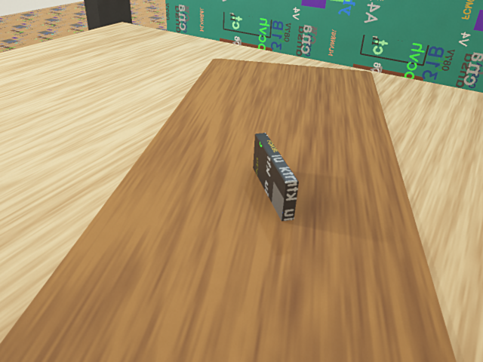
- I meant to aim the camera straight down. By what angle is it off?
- 57°
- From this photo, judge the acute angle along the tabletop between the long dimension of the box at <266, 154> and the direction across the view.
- 75°
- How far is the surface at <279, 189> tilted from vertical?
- 0°
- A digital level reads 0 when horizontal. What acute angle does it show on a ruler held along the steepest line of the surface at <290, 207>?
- 90°
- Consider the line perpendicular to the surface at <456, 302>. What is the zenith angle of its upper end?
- 0°
